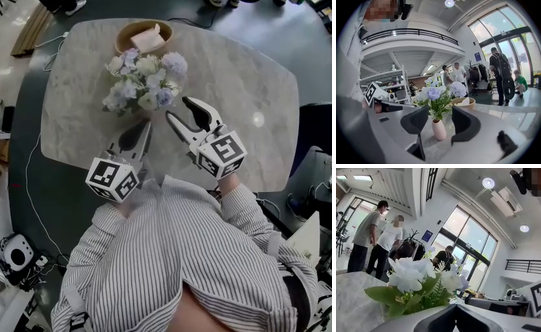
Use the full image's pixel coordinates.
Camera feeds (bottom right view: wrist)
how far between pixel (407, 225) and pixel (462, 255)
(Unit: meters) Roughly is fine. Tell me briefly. A straight line from pixel (407, 225) to pixel (462, 255) would be 2.94 meters long.
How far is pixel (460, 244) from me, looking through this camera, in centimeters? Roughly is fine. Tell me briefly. The camera is separated from pixel (460, 244) by 375 centimeters.
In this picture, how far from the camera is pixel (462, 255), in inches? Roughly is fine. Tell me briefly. Seen from the camera, pixel (462, 255) lies at a depth of 149 inches.
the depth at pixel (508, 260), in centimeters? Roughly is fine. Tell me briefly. The camera is separated from pixel (508, 260) by 376 centimeters.
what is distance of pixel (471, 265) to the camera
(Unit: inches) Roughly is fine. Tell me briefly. From where the picture was taken, pixel (471, 265) is about 149 inches away.
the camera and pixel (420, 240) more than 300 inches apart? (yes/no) No.
